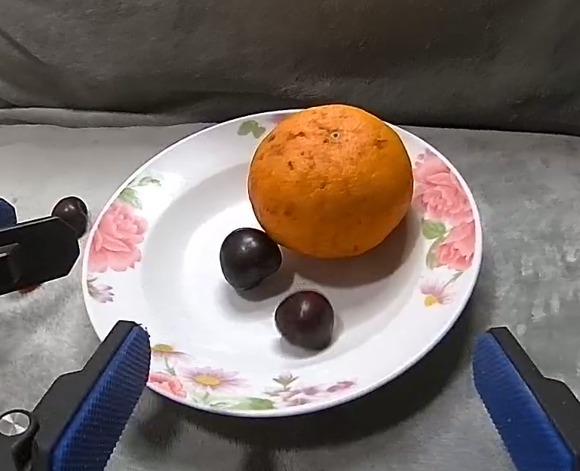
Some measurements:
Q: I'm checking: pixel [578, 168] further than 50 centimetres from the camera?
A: no
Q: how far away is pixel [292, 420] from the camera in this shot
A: about 16.7 centimetres
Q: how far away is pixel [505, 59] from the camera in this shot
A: about 24.3 centimetres
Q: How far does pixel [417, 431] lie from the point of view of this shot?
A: about 15.6 centimetres
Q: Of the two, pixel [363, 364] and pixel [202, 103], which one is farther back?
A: pixel [202, 103]
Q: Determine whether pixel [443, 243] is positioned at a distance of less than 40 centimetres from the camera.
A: yes
